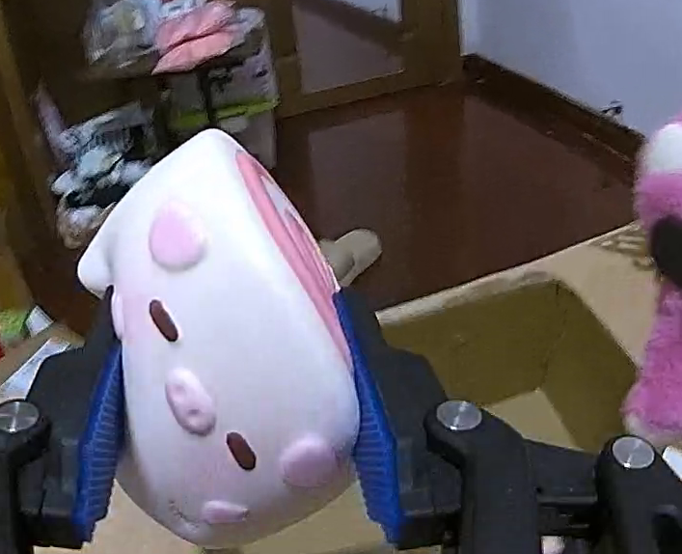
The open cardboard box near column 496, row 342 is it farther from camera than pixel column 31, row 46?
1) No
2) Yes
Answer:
1) No
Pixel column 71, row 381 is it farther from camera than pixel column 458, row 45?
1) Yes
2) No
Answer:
2) No
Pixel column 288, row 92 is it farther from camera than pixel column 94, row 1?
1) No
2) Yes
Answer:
2) Yes
